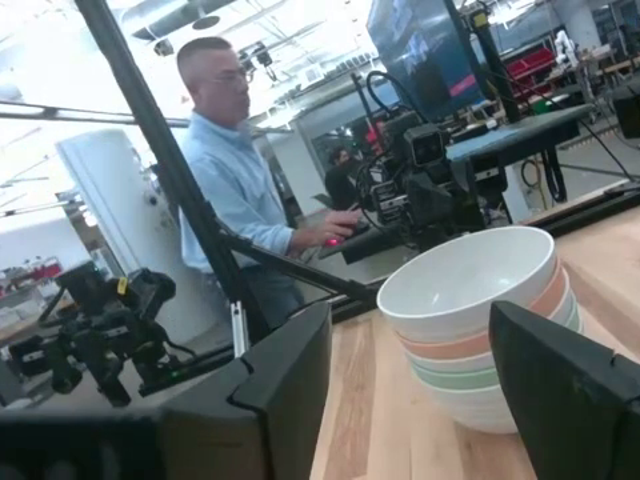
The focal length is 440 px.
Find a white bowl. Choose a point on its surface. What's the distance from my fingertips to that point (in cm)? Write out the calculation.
Where the fingertips would meet: pixel (411, 317), depth ~ 10.9 cm
White bowl: pixel (491, 266), depth ~ 40.7 cm
Ahead = object depth - fingertip depth = 40.7 - 10.9 = 29.8 cm
Right of the fingertips ~ 10.4 cm
Down from the fingertips ~ 0.2 cm
Straight-line distance = sqrt(ahead**2 + right**2 + down**2) = sqrt(29.8**2 + 10.4**2 + 0.2**2) = 31.6 cm
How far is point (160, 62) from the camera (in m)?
4.254
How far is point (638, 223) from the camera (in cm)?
65.5
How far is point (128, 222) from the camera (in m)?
3.956
